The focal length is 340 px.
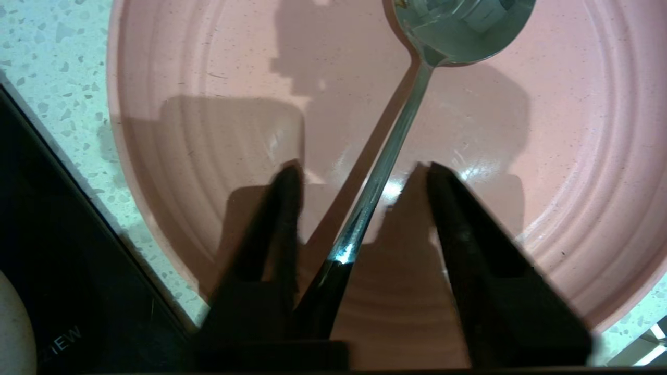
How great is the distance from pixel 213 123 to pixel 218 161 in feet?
0.048

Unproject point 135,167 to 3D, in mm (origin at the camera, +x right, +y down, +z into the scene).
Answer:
(-62, -8, 107)

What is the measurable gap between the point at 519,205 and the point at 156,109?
13.7 cm

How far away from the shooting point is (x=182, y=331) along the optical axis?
0.130 m

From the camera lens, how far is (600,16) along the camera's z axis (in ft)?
0.402

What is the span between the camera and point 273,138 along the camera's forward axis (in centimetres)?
11.7

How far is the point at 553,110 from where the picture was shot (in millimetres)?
129

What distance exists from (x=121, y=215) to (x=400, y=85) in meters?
0.115

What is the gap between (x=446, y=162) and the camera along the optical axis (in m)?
0.122

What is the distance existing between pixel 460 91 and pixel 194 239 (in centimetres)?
10.9

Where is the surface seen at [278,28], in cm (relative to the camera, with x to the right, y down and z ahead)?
(-2.0, -5.9, 12.1)

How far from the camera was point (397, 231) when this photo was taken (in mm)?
112

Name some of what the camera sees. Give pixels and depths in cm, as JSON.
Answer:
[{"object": "speckled worktop", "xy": [47, 58], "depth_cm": 12.4}, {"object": "metal spoon", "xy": [396, 140], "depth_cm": 11.2}, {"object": "pink plate", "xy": [219, 130], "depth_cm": 12.1}]

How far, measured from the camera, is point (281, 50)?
12.1cm

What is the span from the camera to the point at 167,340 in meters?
0.128
